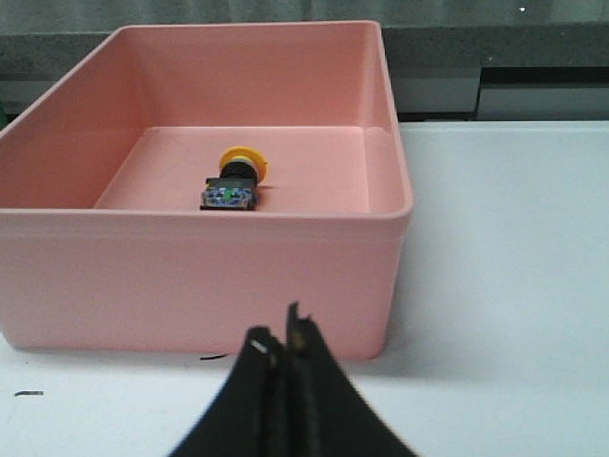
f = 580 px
**Question:** Report the depth value at pixel (209, 187). Report lengths in m.
**Answer:** ~0.421 meters.

**Question:** please estimate depth for pixel (113, 128)
Report lengths in m.
**Answer:** ~0.499 meters.

**Question:** how far away is pixel (44, 81) from the camera in this shot
Report lengths in m.
**Answer:** ~0.577 meters.

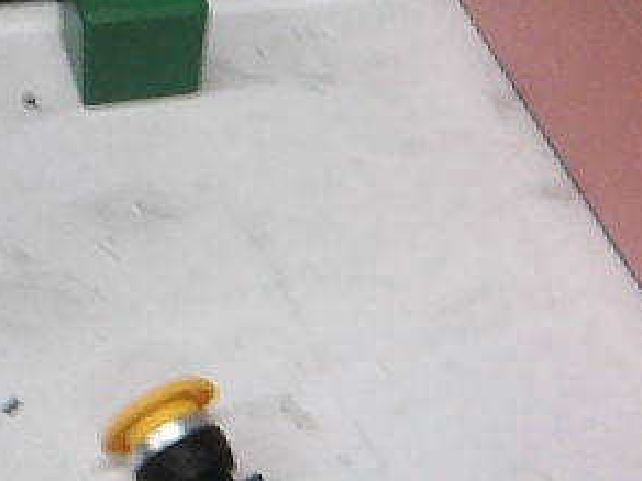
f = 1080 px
**Question:** Report the depth value at pixel (53, 477). Report lengths in m.
**Answer:** ~0.341 meters.

**Question:** please estimate depth for pixel (346, 23)
Report lengths in m.
**Answer:** ~0.490 meters.

**Question:** how far away is pixel (60, 45) from the camera in this shot
Report lengths in m.
**Answer:** ~0.455 meters.

